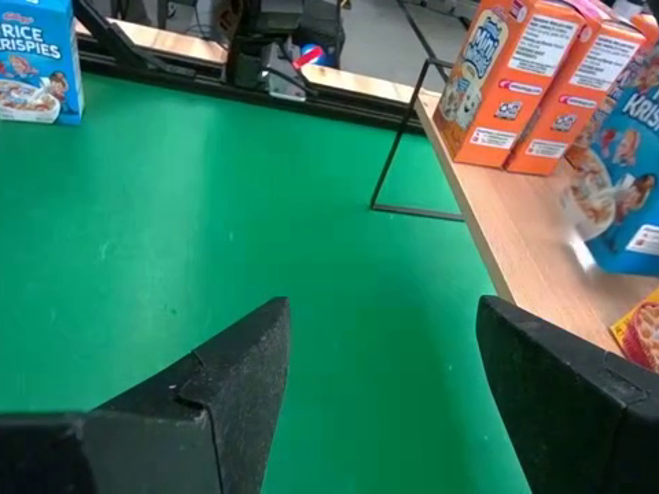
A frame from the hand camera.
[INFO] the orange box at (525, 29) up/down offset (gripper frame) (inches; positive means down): -3.4
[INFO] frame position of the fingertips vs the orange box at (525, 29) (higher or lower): lower
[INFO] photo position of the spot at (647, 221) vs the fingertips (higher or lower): higher
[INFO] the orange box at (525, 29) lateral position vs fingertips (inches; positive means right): 3.8
